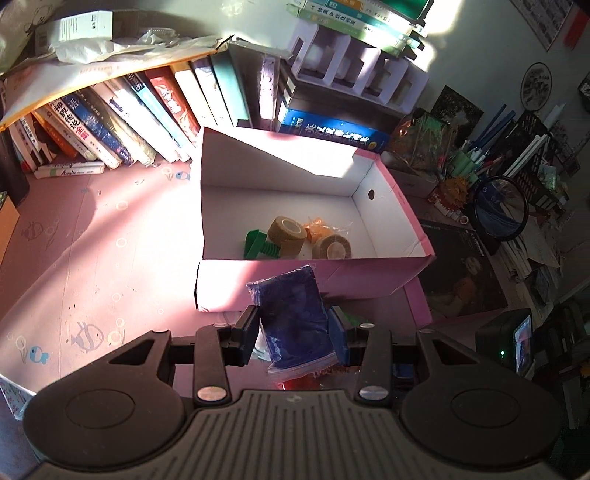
Question: Which is nearer to the camera, would you say: the spot at (76, 327) or the spot at (394, 154)?
Answer: Should be the spot at (76, 327).

Question: distance from camera to the spot at (272, 256) (inches)?
Answer: Somewhere near 14 in.

Question: What is the distance between the camera and the spot at (77, 114) (inches)?
Answer: Its depth is about 11 in.

Question: How far away does the spot at (221, 208) sit from the point where this was shot (inches)?
Answer: The camera is 15 in from the spot at (221, 208).

Question: What is the depth value of the spot at (446, 97) (inches)?
Answer: That's 22 in.

Question: Camera distance of the spot at (469, 232) (inches)?
Answer: Estimated at 22 in.

